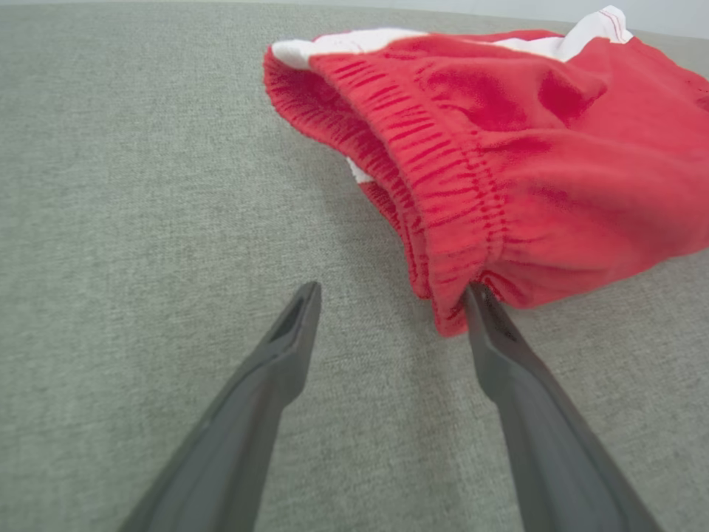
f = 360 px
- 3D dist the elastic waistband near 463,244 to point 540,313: 5.9 centimetres.
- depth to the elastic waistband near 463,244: 8.5 centimetres.
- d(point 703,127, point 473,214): 18.6 centimetres.
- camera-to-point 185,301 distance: 11.5 centimetres.
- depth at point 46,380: 10.2 centimetres.
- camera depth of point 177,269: 12.0 centimetres.
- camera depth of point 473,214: 8.3 centimetres.
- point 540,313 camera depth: 12.2 centimetres.
